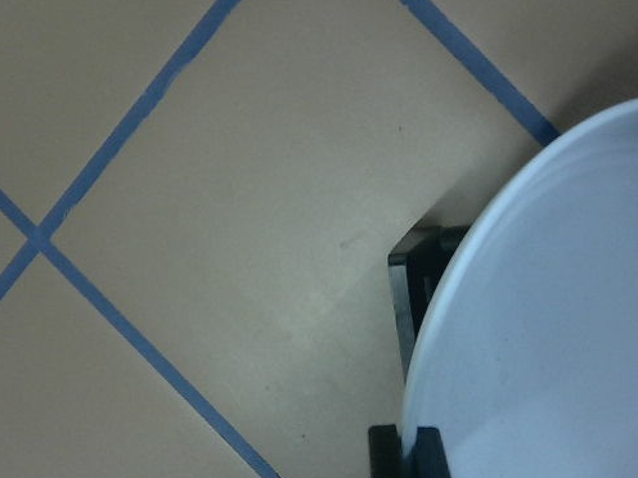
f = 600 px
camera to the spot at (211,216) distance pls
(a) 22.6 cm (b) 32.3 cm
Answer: (b)
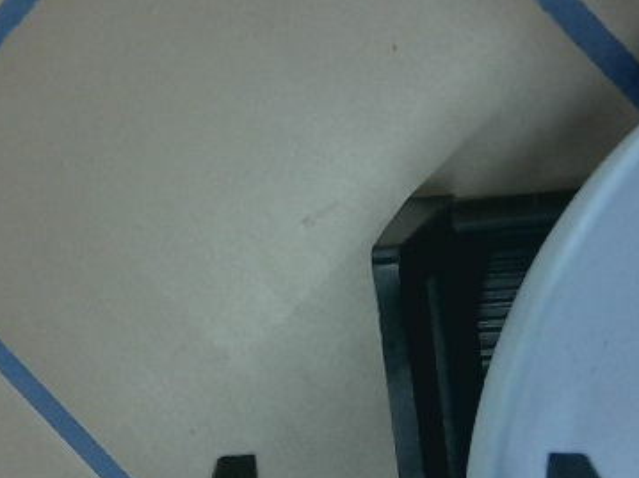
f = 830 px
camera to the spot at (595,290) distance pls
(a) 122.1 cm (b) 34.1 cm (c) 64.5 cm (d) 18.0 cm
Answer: (d)
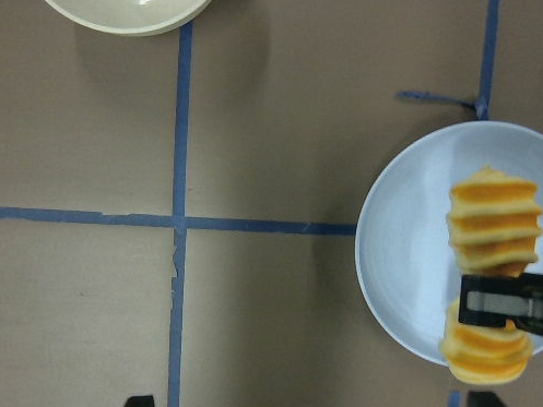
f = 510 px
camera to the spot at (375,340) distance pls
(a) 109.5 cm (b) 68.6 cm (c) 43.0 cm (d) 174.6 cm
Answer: (c)
